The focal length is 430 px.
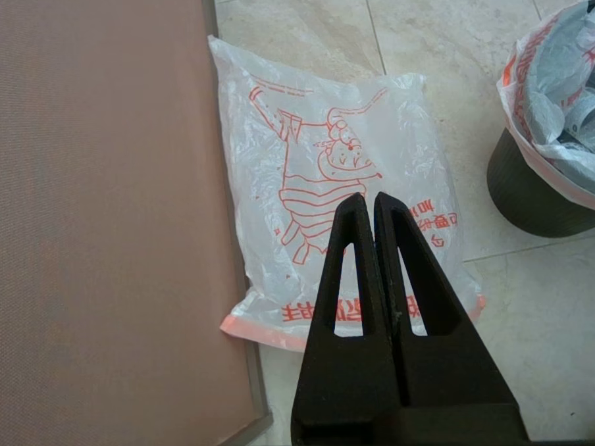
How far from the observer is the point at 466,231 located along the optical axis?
706mm

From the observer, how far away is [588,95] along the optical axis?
50.8cm

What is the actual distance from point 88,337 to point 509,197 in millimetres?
587

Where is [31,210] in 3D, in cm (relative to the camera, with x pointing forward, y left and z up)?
(31.3, 18.2, 0.9)

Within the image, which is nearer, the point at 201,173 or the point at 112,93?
the point at 112,93

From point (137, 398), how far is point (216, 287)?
191 mm

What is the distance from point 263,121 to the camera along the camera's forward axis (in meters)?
0.60

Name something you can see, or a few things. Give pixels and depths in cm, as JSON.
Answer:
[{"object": "bin", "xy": [526, 194], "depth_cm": 59.3}]

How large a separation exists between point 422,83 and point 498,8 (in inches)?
9.03

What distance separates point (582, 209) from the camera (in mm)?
534

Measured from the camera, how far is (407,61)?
81.6 cm

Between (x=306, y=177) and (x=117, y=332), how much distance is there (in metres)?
0.34

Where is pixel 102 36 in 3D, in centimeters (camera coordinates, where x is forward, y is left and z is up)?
(43.7, 18.8, 18.0)

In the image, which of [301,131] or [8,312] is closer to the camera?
[8,312]

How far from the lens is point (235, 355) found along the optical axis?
0.56 m

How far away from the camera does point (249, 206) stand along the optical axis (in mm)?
561

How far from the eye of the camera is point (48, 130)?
1.117 feet

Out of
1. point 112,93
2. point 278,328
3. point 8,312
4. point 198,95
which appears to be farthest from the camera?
point 198,95
